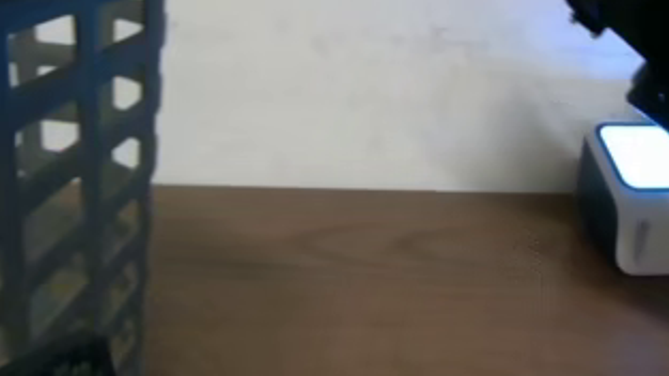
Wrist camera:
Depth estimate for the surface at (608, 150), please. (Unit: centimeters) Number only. 54.2
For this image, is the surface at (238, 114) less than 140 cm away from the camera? yep
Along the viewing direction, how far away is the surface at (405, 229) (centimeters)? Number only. 58.7
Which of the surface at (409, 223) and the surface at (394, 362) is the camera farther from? surface at (409, 223)
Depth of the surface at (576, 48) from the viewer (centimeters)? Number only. 59.6
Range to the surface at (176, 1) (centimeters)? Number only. 59.6
